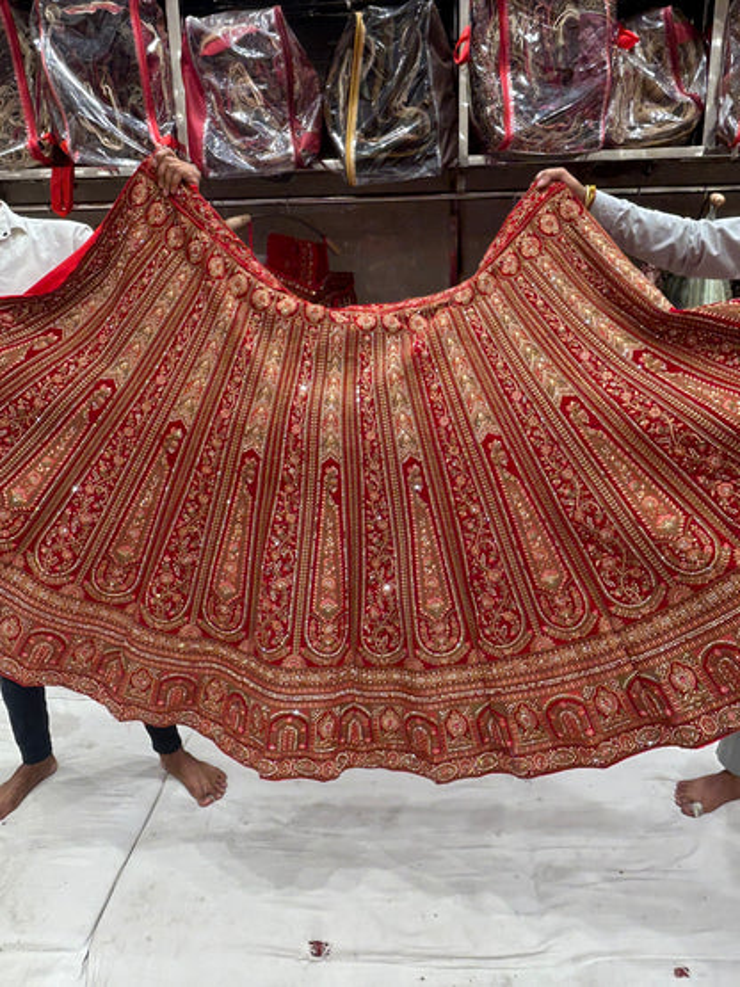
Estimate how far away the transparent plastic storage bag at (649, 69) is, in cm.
175.9
